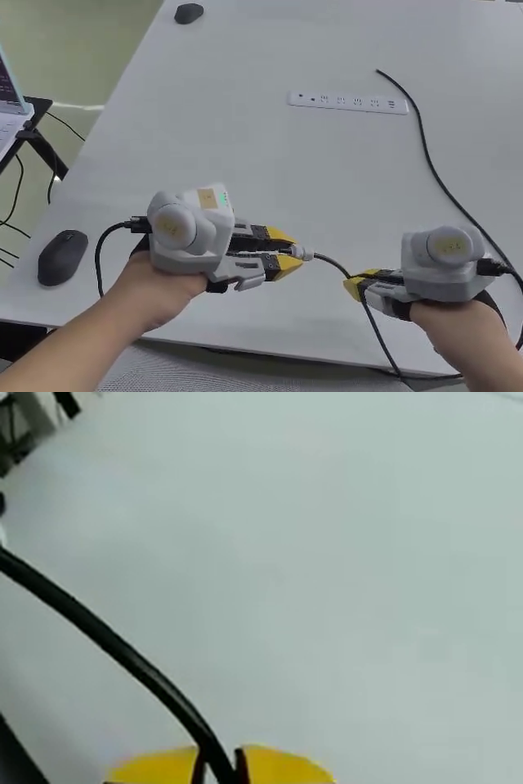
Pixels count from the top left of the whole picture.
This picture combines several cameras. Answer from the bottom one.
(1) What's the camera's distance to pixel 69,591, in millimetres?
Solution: 303mm.
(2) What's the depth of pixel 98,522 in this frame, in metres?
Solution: About 0.353m.
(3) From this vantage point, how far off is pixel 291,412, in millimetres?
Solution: 404mm or so.
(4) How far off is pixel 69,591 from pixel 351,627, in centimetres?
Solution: Somewhere around 23.4cm.
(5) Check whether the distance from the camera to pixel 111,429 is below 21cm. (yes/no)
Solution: no
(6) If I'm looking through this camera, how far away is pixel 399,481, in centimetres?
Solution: Somewhere near 30.7cm.
